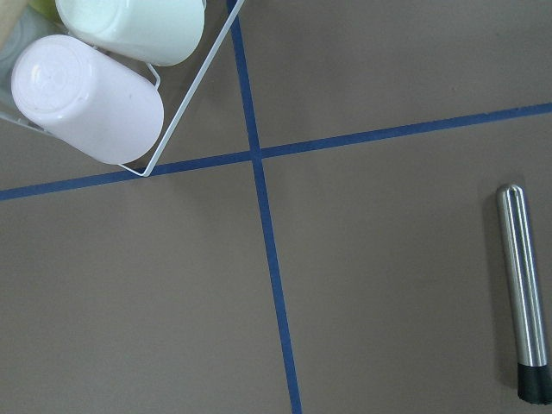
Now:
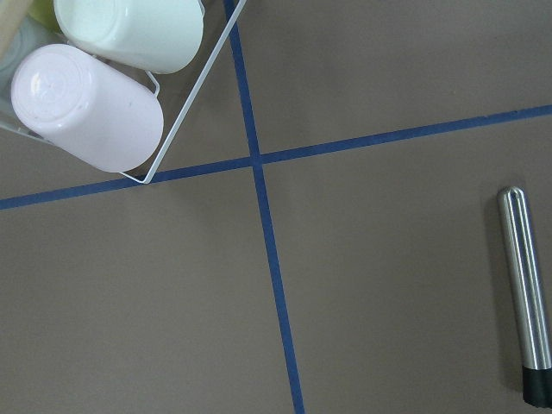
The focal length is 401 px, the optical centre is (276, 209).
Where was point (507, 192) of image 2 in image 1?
[506, 190]
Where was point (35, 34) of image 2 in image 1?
[36, 24]
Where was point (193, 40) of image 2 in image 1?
[193, 33]
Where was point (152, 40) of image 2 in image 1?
[153, 32]
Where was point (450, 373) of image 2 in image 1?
[446, 369]
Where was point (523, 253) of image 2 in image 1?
[521, 250]
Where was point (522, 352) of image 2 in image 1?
[517, 349]
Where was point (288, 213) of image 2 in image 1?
[287, 208]
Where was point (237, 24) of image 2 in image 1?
[238, 17]
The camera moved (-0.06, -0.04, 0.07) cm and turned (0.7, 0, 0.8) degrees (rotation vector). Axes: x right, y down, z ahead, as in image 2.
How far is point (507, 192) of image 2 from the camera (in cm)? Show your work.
Match in image 1: (506, 190)
Lens distortion: small
Corrected for the turn = (506, 190) rotated by (-0.7, 0, -0.8) degrees = (506, 192)
Shift in x = 506 - 507 = -1 px, too small to triangulate
Estimated depth ~ 39.0 cm
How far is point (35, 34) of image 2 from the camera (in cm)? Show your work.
Match in image 1: (36, 24)
Lens distortion: small
Corrected for the turn = (36, 24) rotated by (-0.7, 0, -0.8) degrees = (35, 33)
Shift in y = 33 - 34 = -1 px, too small to triangulate
Estimated depth ~ 25.8 cm
